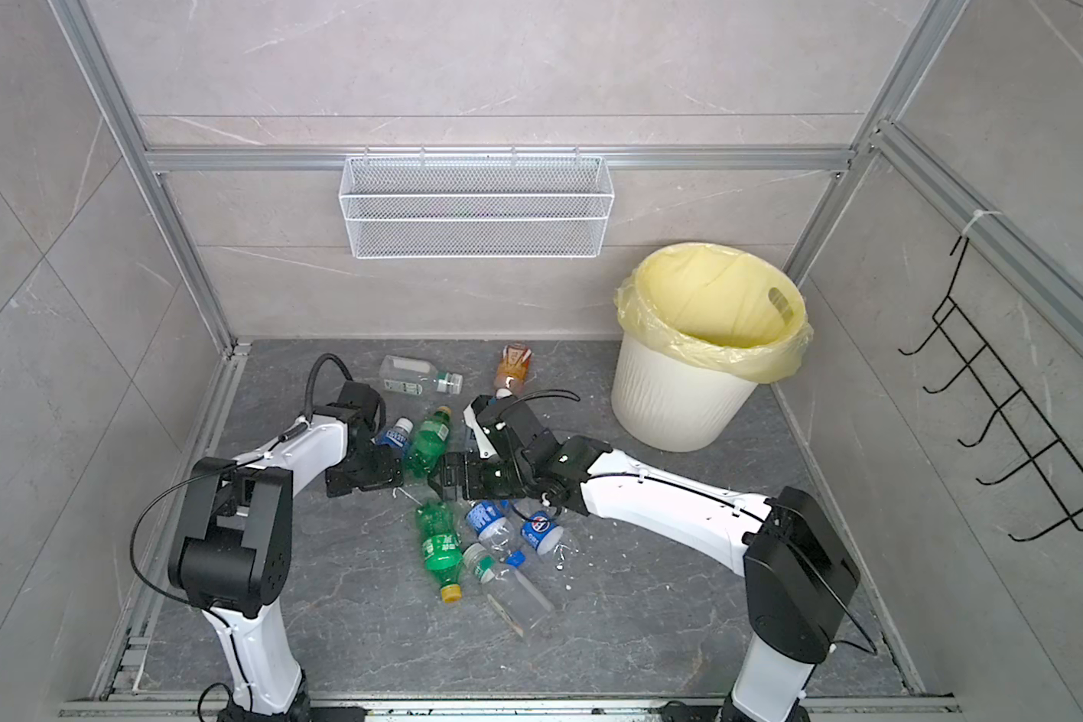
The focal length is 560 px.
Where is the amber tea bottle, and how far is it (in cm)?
(514, 359), 112.2 cm
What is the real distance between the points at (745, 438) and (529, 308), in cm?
50.3
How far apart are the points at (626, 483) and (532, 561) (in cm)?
38.1
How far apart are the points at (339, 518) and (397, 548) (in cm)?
11.9
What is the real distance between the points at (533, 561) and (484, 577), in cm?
9.3
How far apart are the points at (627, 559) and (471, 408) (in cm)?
37.5
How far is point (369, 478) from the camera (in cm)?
87.7
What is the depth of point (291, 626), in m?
0.85
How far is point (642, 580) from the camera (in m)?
0.89
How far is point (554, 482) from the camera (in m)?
0.62
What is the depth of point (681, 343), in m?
0.82
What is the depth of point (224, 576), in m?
0.50
